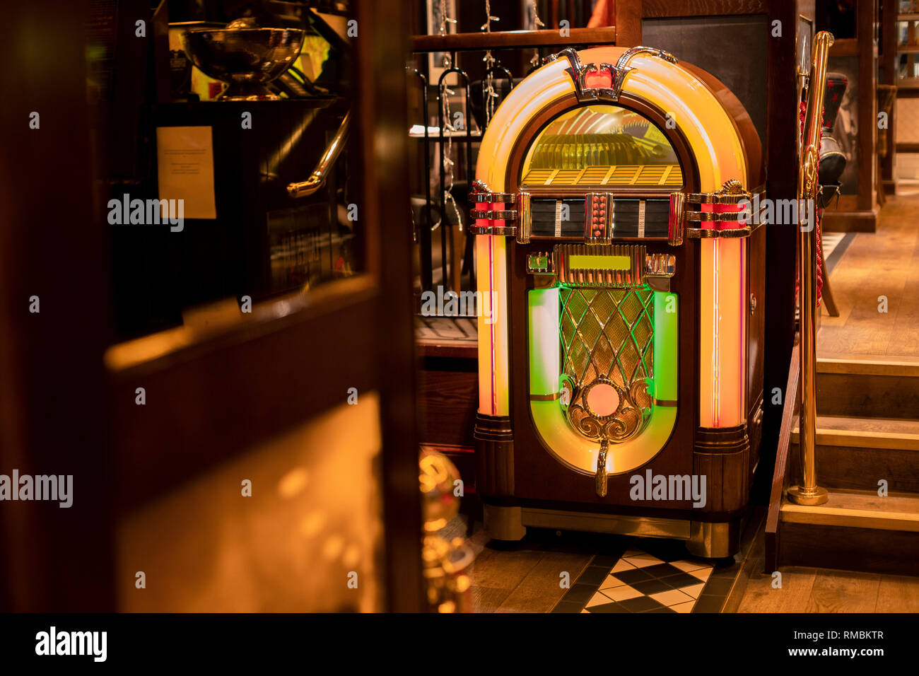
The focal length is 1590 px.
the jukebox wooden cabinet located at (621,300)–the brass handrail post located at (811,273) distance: 0.58 meters
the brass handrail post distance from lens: 4.80 meters
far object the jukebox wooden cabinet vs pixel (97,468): the jukebox wooden cabinet
